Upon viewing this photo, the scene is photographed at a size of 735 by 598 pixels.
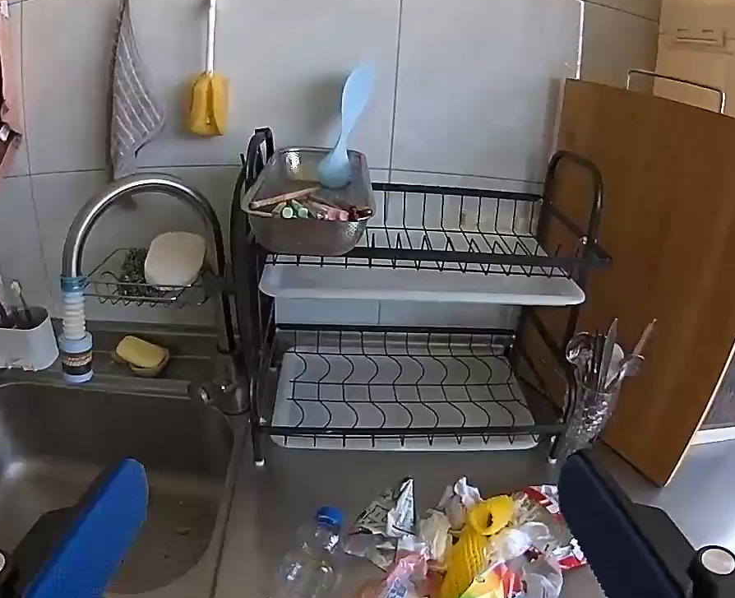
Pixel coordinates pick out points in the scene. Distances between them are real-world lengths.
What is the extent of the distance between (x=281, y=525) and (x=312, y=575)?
79 mm

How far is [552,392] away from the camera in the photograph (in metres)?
0.689

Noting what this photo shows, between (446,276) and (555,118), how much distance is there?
1.114ft

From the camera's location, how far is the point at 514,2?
2.001 ft

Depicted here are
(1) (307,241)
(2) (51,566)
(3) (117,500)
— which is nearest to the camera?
(2) (51,566)

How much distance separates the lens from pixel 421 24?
2.053ft

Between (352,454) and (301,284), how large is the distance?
0.857 feet

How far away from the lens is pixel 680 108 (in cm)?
49.3

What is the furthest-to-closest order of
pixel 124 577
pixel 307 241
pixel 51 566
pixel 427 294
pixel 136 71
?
pixel 124 577 → pixel 136 71 → pixel 427 294 → pixel 307 241 → pixel 51 566

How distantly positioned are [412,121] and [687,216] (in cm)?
39.5

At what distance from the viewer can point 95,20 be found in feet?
1.926

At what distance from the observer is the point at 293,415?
664 mm

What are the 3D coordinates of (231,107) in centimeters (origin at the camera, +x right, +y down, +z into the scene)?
(-19.2, -27.3, 66.6)

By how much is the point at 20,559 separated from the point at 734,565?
0.408 feet

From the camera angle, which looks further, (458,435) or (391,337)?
(391,337)

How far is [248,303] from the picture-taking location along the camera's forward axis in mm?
560

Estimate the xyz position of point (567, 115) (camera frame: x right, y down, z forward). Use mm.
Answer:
(285, -262, 649)

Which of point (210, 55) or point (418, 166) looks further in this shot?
point (418, 166)

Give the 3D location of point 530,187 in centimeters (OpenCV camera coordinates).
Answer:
(25.0, -17.1, 73.6)

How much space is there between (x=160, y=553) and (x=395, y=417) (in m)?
0.454

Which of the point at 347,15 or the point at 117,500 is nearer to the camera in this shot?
the point at 117,500

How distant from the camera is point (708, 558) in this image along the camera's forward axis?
6.4cm

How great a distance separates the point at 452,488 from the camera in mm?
552
